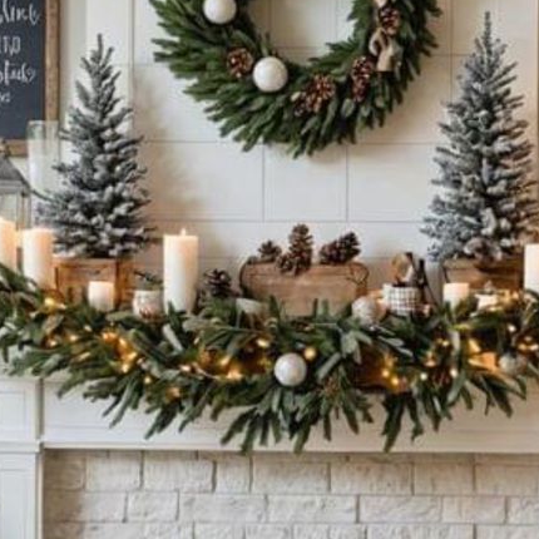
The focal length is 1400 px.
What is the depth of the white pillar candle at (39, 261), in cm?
367.4
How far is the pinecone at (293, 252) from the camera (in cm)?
375.6
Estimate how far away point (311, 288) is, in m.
3.764
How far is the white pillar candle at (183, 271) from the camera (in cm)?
361.9
